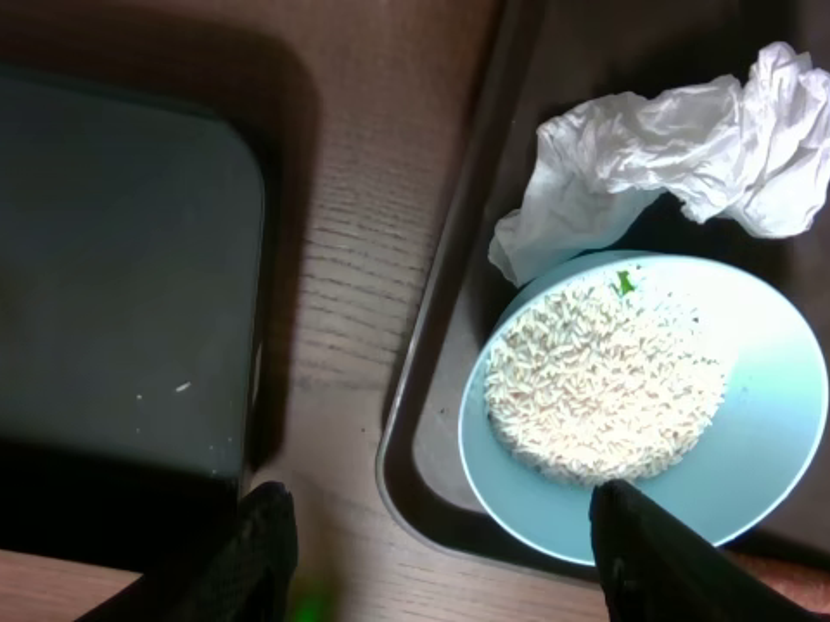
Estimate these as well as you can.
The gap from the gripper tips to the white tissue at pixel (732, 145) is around 13.4 centimetres.
